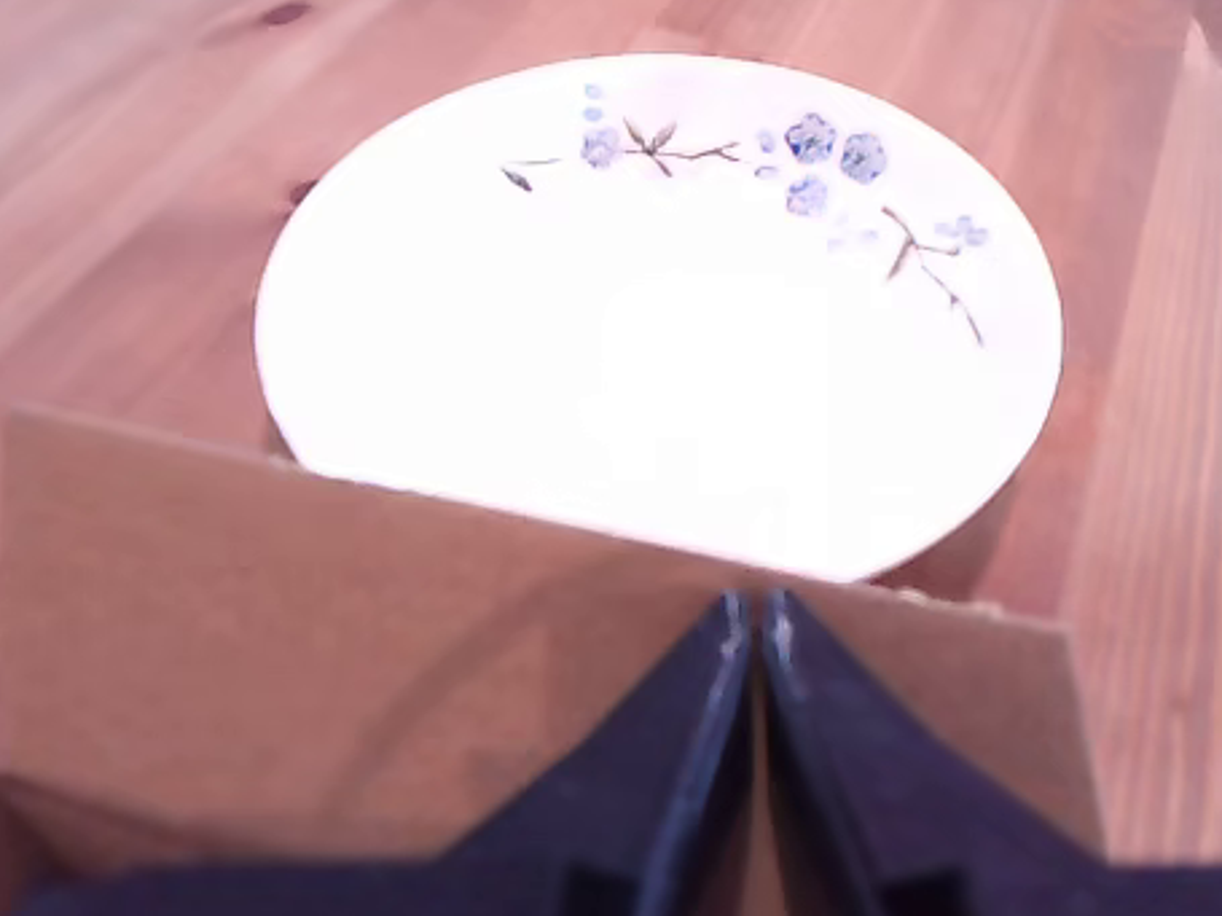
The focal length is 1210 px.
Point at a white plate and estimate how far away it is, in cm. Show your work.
Location: (522, 312)
Edges: (294, 216), (1056, 376)
Span in the image = √((1056 − 294)² + (376 − 216)²) = 779 px
Actual span ≈ 19.6 cm
Depth = focal length × actual span ÷ span in the image = 1210 × 19.6 ÷ 779 = 30.4 cm
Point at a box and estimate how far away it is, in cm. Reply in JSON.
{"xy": [264, 659], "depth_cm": 14.6}
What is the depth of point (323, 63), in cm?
42.8
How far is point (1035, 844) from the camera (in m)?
0.08
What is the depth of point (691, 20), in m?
0.45
